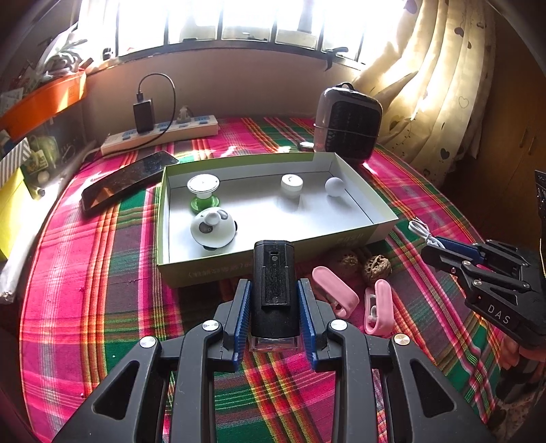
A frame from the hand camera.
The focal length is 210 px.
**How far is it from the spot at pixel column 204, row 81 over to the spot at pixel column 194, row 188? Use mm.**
about 409 mm

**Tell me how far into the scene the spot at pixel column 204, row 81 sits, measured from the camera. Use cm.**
about 41.3 cm

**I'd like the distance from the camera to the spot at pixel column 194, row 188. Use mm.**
about 200 mm

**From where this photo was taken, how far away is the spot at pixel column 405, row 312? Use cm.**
about 16.6 cm

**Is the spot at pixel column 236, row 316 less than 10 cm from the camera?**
yes

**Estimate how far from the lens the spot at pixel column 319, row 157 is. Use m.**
about 0.289 m

